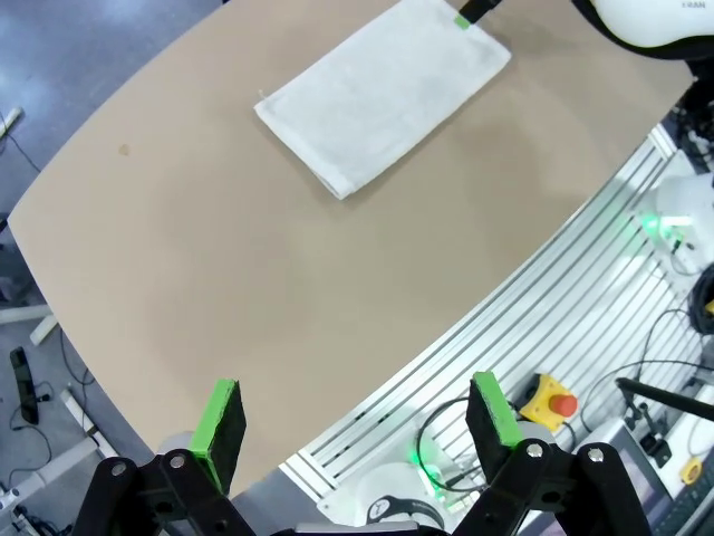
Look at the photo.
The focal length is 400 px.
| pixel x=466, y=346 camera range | 66.7 cm |
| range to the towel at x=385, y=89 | 52.4 cm |
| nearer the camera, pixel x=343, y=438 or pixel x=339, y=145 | pixel x=339, y=145 |
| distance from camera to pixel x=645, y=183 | 67.9 cm |
